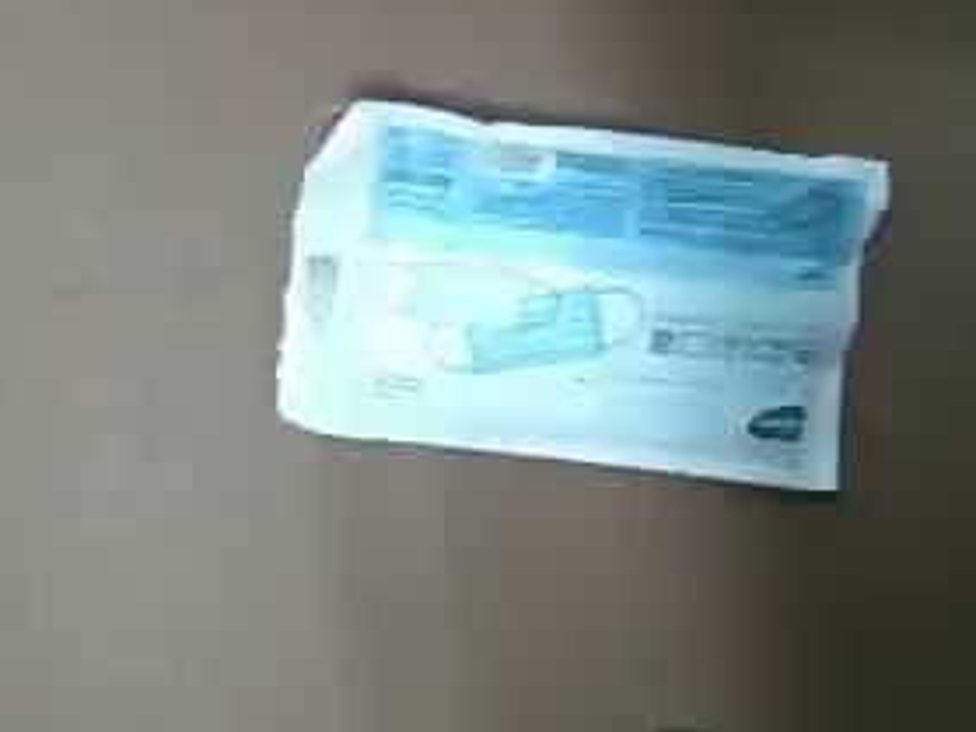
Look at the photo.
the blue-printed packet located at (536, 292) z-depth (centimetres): 57.1
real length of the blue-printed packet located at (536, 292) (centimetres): 24.1
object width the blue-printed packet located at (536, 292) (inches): 5.5
